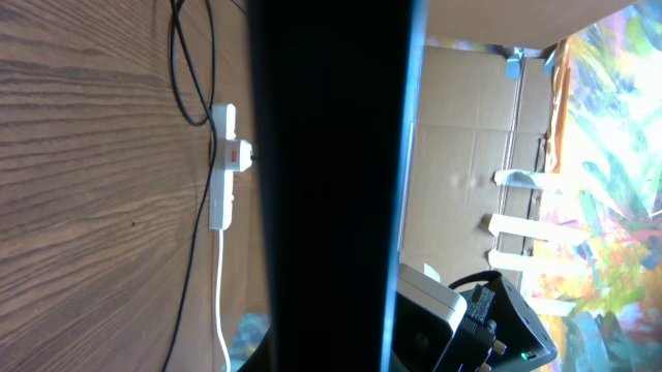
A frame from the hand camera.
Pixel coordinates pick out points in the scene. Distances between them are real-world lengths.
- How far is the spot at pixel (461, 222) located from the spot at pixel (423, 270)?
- about 0.186 metres
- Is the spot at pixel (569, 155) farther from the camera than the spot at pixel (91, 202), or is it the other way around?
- the spot at pixel (569, 155)
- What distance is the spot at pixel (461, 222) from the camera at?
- about 1.019 metres
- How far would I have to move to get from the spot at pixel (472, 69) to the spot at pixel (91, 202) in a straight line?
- about 0.974 metres
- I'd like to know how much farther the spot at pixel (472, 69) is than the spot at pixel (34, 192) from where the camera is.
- about 0.760 metres
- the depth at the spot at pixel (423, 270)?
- about 1.034 metres
